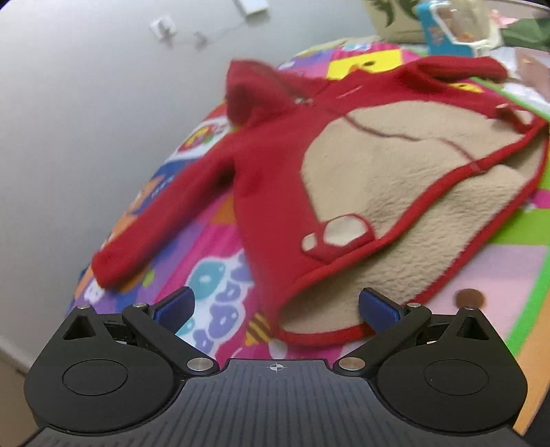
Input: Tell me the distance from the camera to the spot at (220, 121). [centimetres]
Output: 64.3 cm
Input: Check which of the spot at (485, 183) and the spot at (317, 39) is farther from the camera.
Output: the spot at (317, 39)
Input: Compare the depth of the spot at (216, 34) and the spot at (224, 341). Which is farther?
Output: the spot at (216, 34)
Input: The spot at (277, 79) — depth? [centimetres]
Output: 47.0 cm
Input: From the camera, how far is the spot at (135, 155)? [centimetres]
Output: 83.8 cm
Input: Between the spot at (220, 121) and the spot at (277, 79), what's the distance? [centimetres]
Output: 23.4 cm
